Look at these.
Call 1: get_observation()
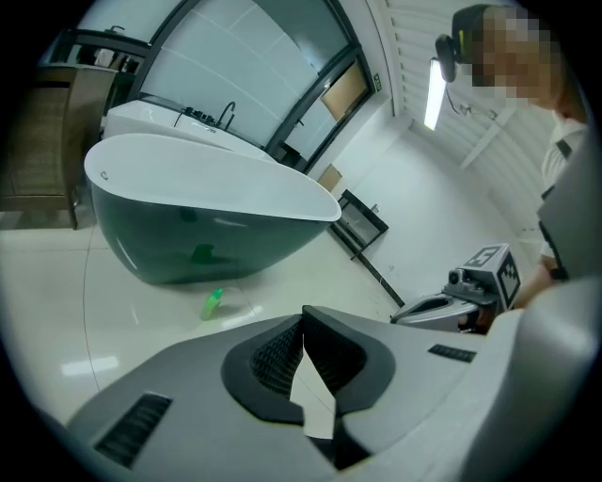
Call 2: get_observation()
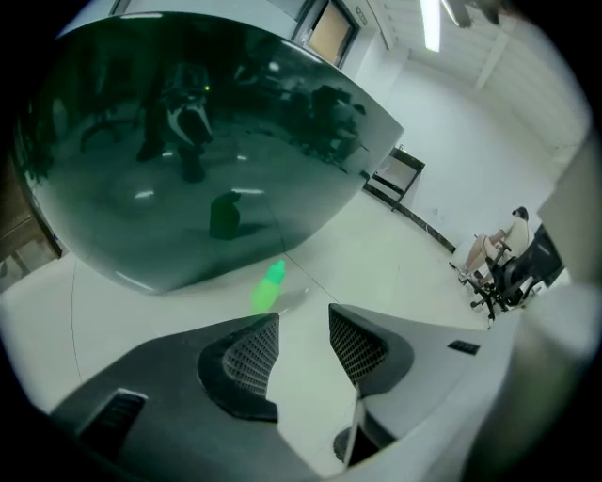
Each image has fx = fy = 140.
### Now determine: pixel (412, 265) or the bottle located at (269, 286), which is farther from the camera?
That's pixel (412, 265).

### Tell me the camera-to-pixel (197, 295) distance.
Pixel (197, 295) sits about 12.5 in away.

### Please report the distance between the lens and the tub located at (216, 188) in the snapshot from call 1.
Depth: 30.0 in.

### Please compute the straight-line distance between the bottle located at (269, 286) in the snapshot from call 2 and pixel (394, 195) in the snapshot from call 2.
Close to 105.4 in.

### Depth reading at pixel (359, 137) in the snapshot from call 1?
Roughly 76.5 in.

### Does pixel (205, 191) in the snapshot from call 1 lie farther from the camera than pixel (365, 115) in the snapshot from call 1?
No

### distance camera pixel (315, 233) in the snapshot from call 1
Looks like 29.5 in.

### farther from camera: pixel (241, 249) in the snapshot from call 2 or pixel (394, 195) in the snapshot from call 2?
Looks like pixel (394, 195) in the snapshot from call 2.

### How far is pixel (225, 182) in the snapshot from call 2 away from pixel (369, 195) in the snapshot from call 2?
~93.6 in

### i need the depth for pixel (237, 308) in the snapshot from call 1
25.8 in, roughly.

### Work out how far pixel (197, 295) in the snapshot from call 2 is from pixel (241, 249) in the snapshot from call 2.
Best guess: 7.1 in.

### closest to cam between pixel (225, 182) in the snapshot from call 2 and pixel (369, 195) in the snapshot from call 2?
Pixel (225, 182) in the snapshot from call 2, by the look of it.

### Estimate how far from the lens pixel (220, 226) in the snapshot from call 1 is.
It's roughly 14.2 in from the lens.

